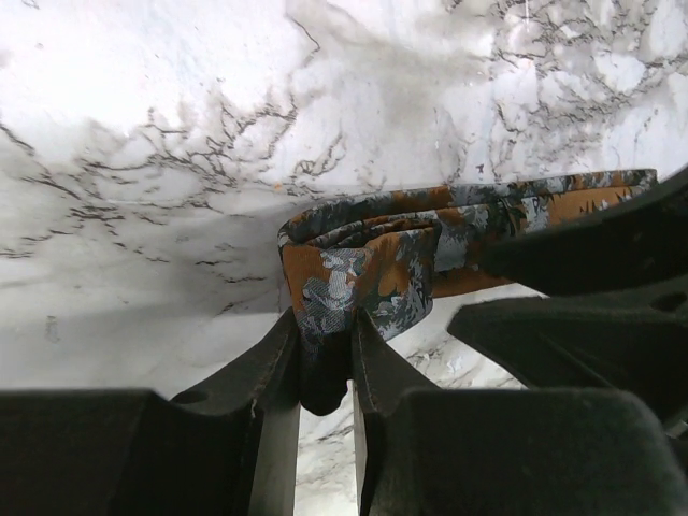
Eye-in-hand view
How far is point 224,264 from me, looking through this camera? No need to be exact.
Approximately 17 cm.
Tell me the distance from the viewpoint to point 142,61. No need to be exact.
Approximately 13 cm.
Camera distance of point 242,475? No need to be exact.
Approximately 6 cm.
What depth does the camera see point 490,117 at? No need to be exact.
Approximately 23 cm.
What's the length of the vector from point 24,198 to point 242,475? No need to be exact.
Approximately 12 cm.
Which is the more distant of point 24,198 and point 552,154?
Point 552,154.
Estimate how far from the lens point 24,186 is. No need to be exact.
Approximately 12 cm.
